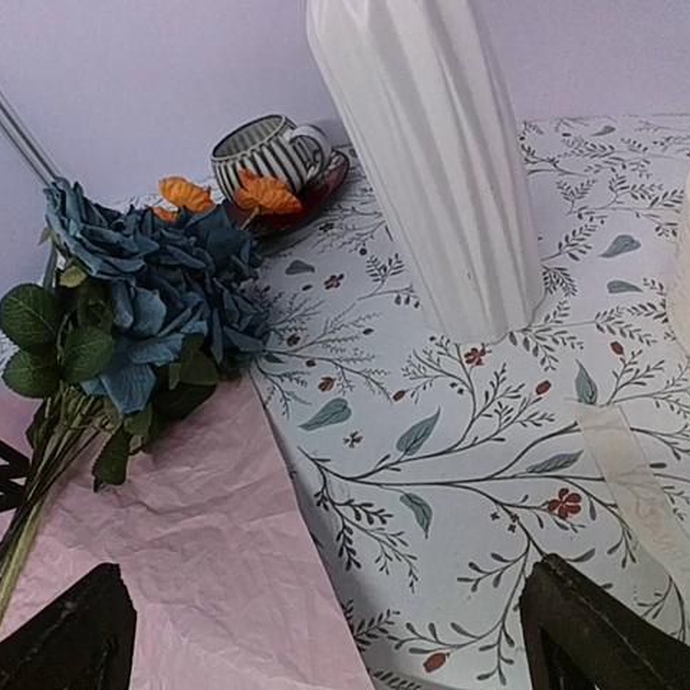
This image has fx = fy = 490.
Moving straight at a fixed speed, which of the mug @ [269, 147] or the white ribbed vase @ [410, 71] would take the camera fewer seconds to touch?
The white ribbed vase
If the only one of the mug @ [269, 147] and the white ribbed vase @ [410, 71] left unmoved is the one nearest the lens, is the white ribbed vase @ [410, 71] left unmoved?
Yes
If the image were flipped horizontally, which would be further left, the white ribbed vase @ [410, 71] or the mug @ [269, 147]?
The white ribbed vase
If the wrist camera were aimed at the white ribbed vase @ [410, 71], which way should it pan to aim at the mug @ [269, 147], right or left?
Left
